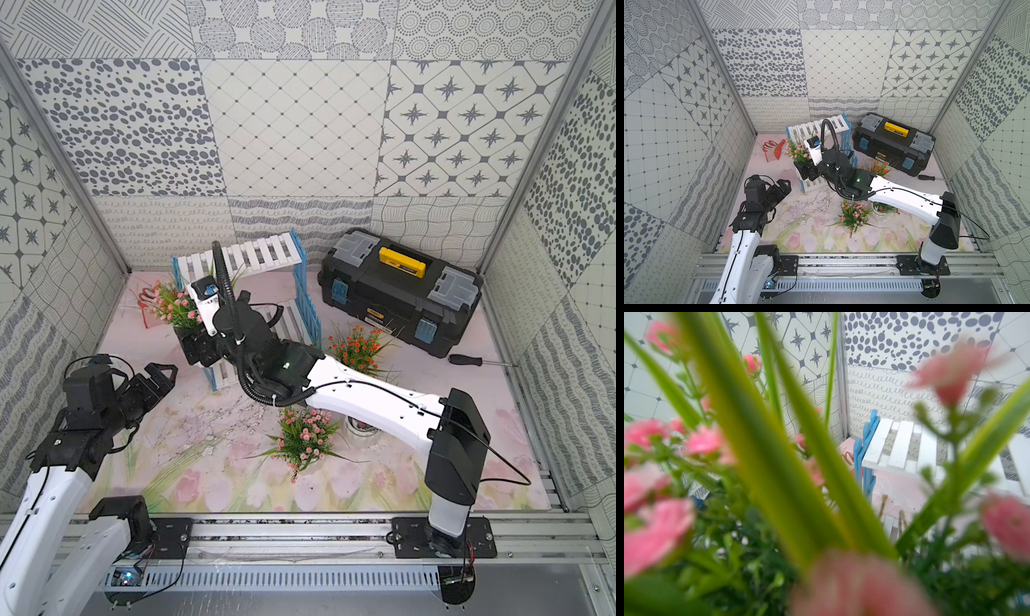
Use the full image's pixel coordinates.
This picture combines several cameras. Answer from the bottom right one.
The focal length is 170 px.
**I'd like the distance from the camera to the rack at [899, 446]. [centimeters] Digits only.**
22.5

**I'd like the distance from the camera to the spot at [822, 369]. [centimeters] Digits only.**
57.1

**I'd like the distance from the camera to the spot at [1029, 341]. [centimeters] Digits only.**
29.6

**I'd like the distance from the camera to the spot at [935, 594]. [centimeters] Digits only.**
6.7

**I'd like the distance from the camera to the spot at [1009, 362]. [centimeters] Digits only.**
32.6

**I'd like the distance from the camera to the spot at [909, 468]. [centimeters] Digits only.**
19.9

